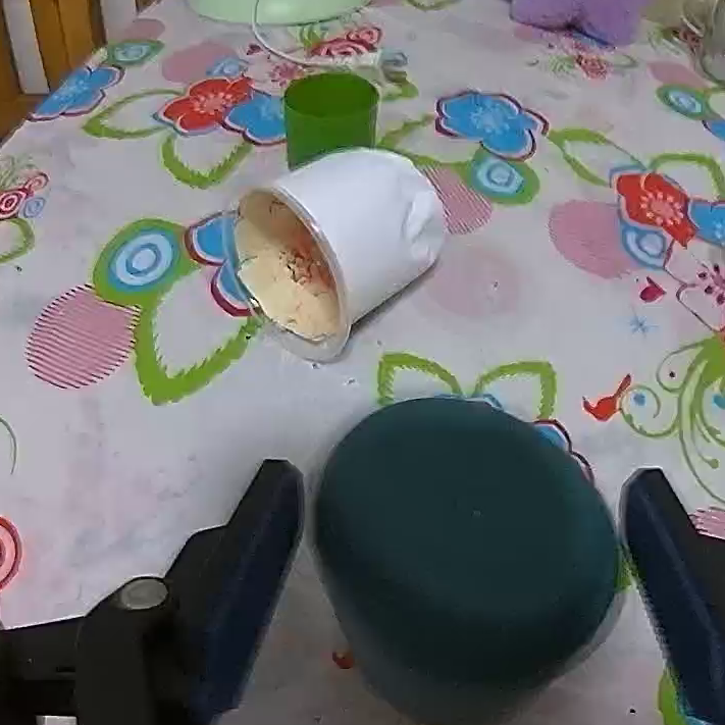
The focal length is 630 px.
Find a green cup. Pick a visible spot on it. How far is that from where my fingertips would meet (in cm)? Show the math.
Where the fingertips would meet: at (455, 473), depth ≈ 13.1 cm
Green cup: at (328, 106), depth ≈ 34.1 cm
Forward = object depth - fingertip depth = 34.1 - 13.1 = 21.0 cm
Right of the fingertips ≈ -7.3 cm
Down from the fingertips ≈ -15.2 cm
Straight-line distance = √(forward² + right² + down²) = √(21.0² + (-7.3)² + (-15.2)²) = 26.9 cm
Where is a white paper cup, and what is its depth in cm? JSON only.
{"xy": [362, 212], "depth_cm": 23.4}
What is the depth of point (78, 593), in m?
0.177
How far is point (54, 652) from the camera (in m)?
0.065
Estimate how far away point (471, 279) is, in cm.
30.5
